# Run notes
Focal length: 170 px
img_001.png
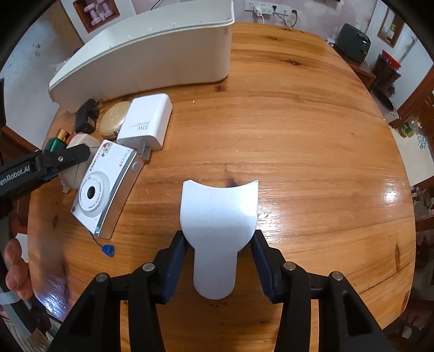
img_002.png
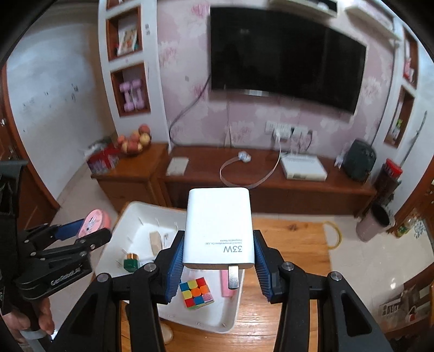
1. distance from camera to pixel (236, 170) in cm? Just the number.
106.4
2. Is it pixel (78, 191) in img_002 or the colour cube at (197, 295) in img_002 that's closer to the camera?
colour cube at (197, 295) in img_002
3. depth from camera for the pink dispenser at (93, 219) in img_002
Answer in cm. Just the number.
16.7
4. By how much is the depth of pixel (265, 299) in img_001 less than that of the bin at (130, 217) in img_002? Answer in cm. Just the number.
29.4
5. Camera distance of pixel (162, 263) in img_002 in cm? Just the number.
7.8
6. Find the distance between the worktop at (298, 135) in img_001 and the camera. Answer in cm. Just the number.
13.5
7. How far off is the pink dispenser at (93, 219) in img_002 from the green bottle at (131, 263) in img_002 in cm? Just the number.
21.5
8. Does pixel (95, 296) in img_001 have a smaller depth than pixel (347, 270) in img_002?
Yep.
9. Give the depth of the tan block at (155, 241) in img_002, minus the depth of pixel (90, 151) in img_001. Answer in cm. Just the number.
24.7
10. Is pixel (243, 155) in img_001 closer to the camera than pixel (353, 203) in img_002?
Yep.
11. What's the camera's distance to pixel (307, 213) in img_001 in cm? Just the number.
11.5
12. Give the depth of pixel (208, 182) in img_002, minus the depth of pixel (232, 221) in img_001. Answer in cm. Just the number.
90.6
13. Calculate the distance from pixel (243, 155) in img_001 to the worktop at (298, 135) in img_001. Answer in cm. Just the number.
5.7
